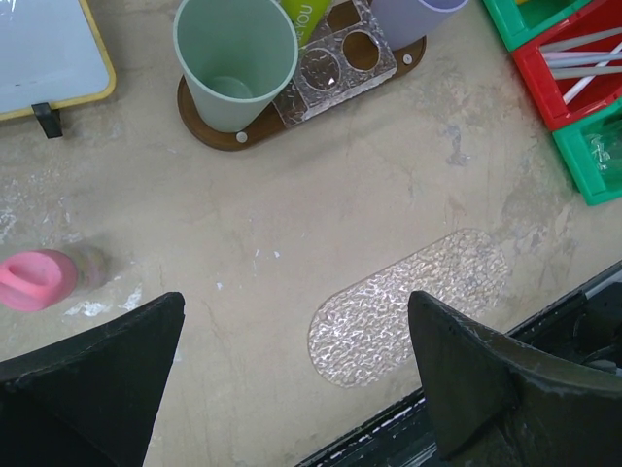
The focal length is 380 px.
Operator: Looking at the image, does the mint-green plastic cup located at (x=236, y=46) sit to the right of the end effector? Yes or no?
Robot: no
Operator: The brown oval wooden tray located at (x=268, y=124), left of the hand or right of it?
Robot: I'd say left.
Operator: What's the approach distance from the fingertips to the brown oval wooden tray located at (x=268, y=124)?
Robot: 0.277 m more.
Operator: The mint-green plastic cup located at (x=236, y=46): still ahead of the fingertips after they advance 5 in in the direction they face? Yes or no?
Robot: yes
